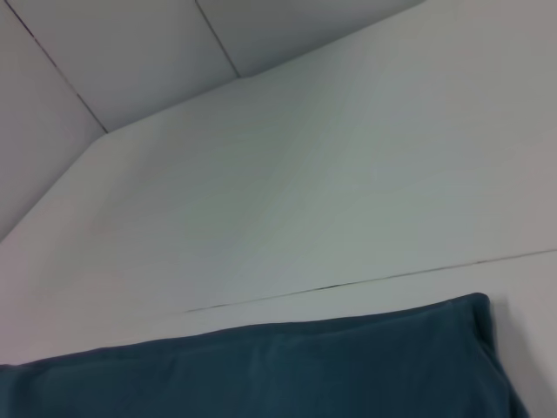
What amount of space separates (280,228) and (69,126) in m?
0.779

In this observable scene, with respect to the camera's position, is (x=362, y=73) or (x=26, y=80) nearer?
(x=362, y=73)

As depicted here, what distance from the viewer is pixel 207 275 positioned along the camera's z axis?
0.513 meters

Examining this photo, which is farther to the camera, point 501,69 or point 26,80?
point 26,80

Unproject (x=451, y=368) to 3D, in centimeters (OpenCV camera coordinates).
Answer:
(9.4, 8.8, 29.8)

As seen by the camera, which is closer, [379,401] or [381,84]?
[379,401]

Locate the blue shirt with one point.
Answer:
(262, 374)

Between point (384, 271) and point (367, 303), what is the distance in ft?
0.103

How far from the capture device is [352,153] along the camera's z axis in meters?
0.559

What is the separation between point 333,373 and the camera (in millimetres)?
340

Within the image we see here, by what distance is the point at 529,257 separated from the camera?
340 mm

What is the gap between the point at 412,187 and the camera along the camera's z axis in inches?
18.10

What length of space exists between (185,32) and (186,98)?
13.9 centimetres

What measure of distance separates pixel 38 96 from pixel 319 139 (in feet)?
2.326

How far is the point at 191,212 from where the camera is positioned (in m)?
0.645

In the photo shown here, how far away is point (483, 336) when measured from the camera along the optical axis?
0.307 metres

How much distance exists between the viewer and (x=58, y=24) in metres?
1.032

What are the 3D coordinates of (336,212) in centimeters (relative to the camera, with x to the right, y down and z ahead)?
(4.9, 0.1, 48.8)
